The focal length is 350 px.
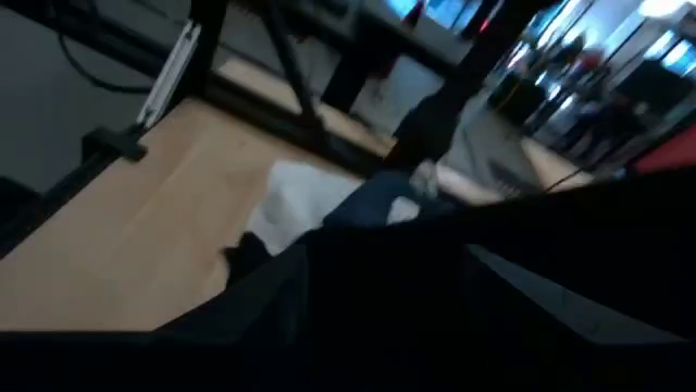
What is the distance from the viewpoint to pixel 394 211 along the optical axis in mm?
435

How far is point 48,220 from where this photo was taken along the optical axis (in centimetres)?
31.3

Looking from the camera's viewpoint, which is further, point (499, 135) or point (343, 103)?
point (499, 135)

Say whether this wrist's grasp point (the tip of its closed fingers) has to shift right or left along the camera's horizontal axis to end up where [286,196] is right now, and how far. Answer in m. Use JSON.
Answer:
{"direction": "left", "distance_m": 0.078}

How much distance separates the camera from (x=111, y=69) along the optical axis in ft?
1.617

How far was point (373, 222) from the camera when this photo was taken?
1.277ft

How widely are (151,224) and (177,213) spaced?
1.20 inches

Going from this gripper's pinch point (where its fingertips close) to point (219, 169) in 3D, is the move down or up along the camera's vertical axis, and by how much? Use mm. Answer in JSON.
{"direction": "up", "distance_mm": 55}

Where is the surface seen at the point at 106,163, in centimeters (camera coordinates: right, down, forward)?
(-26.7, -3.7, 38.3)

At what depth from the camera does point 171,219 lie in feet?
1.226

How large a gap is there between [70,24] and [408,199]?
21.07 inches

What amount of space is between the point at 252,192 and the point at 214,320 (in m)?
0.412

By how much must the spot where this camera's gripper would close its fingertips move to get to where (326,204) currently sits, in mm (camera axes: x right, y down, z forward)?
(-37, -11, 289)

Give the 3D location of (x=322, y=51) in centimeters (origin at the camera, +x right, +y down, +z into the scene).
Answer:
(-7.6, -39.8, 96.0)

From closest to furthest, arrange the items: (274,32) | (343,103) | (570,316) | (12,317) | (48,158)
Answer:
(570,316) → (12,317) → (48,158) → (274,32) → (343,103)

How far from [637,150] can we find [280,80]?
4519 millimetres

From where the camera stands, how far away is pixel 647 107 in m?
3.641

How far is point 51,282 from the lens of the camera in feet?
0.925

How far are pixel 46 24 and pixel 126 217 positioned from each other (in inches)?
14.20

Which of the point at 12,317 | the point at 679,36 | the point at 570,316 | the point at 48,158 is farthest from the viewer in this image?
the point at 679,36

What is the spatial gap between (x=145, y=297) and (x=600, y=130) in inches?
186.87

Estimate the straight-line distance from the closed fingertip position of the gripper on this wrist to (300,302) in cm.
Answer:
2.9

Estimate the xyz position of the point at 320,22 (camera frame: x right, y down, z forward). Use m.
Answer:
(-0.078, -0.453, 0.909)

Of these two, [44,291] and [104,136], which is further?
[104,136]

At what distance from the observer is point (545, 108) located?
412.7 cm

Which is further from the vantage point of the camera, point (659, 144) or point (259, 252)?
point (659, 144)

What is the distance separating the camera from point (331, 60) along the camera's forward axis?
0.976m
